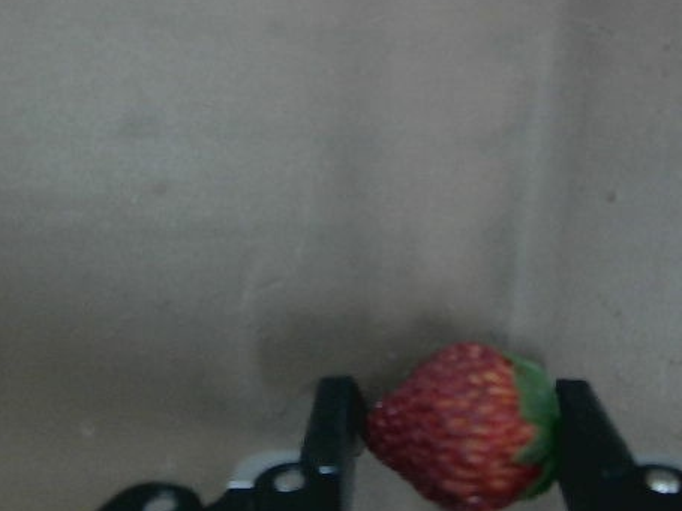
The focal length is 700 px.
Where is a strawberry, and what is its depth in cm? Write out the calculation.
Location: (466, 427)
Edges: (418, 366), (531, 496)
Span in pixels = √((531 - 418)² + (496 - 366)²) = 172 px
Actual span ≈ 3.2 cm
Distance = focal length × actual span / span in pixels = 700 × 3.2 / 172 = 13.0 cm
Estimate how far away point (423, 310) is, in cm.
15.1
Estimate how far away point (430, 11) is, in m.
0.138
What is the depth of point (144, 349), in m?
0.148
